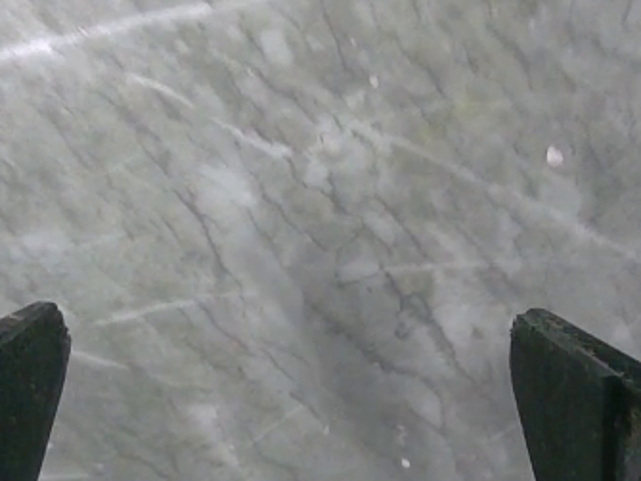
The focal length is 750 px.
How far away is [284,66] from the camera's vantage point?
0.186 metres

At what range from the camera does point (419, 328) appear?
0.668 feet

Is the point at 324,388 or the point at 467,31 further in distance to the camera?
the point at 324,388

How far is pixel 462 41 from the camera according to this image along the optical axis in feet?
0.590

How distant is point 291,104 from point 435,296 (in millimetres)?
63

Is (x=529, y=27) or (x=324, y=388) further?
(x=324, y=388)

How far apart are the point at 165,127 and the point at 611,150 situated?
11.2 centimetres

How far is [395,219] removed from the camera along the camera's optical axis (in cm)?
19.5

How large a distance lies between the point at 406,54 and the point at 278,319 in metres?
0.078

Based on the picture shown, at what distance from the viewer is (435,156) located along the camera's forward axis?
0.189 meters

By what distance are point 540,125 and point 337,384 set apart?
3.48 inches

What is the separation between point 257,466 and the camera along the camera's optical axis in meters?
0.223

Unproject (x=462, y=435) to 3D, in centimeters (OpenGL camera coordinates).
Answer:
(4.0, -5.5, -21.2)

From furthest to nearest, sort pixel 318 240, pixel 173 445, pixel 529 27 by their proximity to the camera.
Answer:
pixel 173 445, pixel 318 240, pixel 529 27

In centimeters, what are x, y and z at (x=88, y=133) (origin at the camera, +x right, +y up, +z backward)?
(-6.1, 2.8, -19.7)

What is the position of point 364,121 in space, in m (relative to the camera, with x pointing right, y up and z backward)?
(0.011, 0.030, -0.188)

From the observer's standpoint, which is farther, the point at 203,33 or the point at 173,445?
the point at 173,445

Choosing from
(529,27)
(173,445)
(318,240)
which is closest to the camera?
(529,27)

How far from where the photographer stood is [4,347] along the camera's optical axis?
11.7 cm

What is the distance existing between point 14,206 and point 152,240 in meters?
0.040

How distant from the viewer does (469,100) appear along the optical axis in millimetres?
184

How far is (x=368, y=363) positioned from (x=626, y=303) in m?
0.070

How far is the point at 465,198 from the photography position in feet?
0.627
